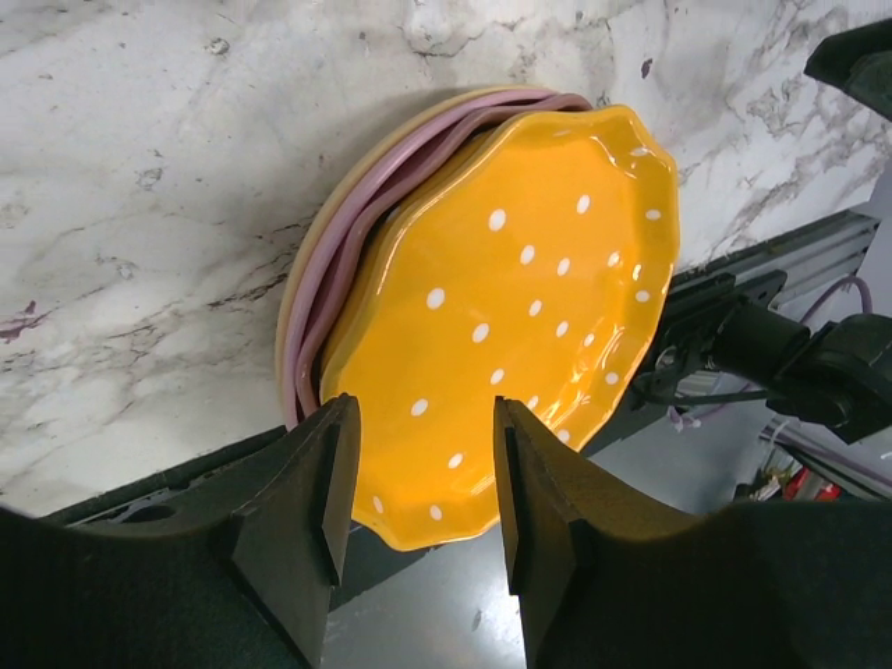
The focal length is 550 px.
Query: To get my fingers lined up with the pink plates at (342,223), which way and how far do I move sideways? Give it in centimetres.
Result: Left by 2.6 centimetres
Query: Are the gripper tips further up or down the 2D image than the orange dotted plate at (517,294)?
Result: Down
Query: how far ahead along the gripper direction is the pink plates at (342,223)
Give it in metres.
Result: ~0.052 metres
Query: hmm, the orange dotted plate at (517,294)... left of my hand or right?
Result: Right
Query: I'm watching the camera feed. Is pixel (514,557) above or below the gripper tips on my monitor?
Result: Below
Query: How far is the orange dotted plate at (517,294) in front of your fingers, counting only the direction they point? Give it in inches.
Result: ~3.0 inches
